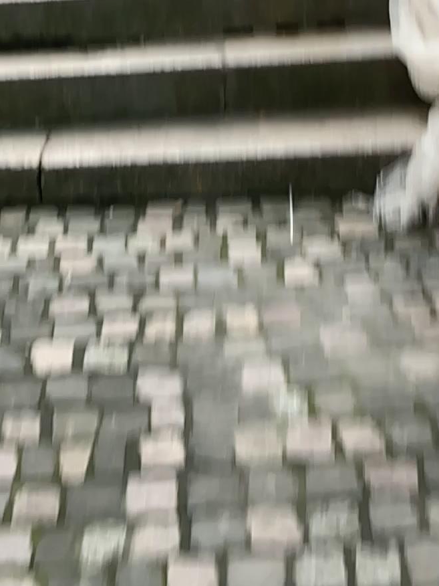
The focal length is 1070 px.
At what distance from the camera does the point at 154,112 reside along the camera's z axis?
3.10 metres

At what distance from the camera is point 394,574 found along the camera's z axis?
1769 millimetres

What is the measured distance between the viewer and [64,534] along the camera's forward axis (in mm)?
1857

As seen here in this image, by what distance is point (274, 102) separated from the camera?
10.3 ft

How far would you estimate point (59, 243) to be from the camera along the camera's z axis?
2.70 metres

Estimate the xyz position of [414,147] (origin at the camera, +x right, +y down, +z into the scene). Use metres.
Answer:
(0.51, -0.38, 2.80)

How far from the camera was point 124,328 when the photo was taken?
93.2 inches

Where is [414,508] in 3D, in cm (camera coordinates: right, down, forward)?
(33, 36, 188)

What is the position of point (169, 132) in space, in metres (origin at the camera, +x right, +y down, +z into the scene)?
(-0.14, -0.46, 3.02)

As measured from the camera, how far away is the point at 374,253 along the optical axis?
261 cm

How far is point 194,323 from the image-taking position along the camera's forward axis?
2.38 meters

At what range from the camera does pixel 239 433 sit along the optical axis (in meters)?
2.06
